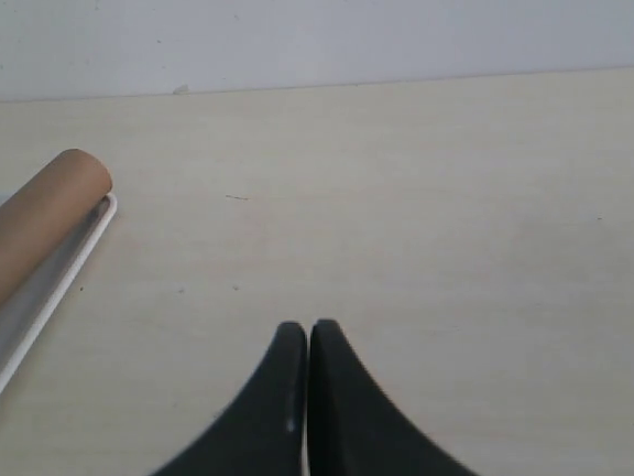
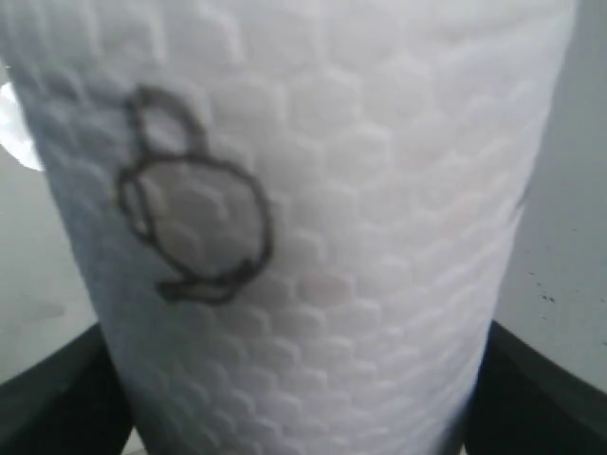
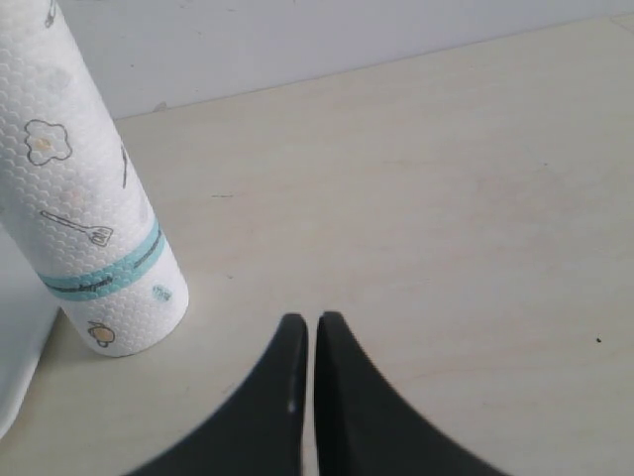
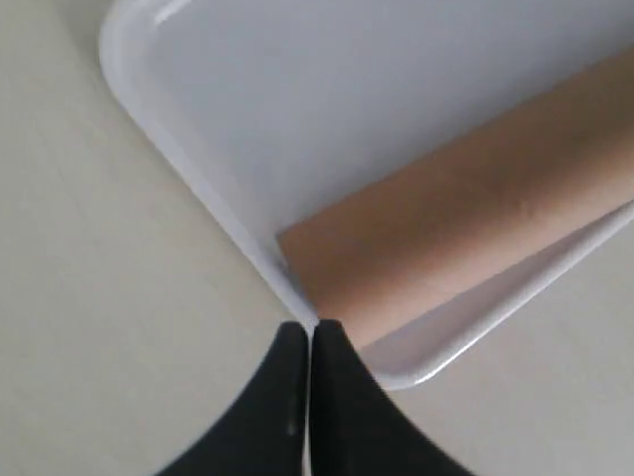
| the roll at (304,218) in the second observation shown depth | 5 cm |
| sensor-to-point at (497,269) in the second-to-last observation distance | 33 cm |
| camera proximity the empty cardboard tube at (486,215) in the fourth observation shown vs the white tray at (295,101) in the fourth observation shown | the empty cardboard tube |
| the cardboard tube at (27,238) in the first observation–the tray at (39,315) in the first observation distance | 6 cm |
